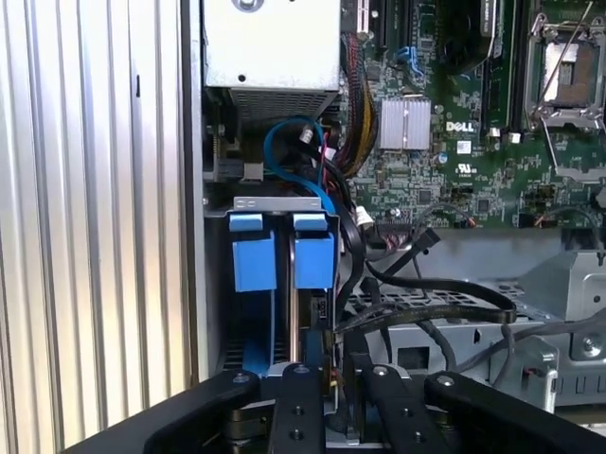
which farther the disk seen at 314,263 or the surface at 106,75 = surface at 106,75
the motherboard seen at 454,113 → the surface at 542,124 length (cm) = 8.0
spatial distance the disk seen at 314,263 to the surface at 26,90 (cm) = 29.2
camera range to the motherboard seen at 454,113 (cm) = 33.1
